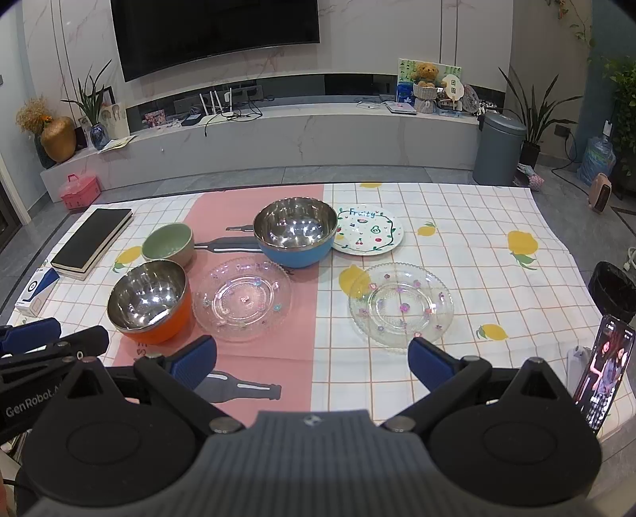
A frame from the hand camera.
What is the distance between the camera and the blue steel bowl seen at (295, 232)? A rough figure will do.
18 inches, roughly.
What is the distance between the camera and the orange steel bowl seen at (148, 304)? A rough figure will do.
15 inches, roughly.
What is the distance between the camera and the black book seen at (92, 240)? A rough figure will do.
21 inches, roughly.
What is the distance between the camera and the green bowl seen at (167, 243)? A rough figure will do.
19 inches, roughly.
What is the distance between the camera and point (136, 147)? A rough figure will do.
58 inches, roughly.
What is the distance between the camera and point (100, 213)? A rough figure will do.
24 inches, roughly.
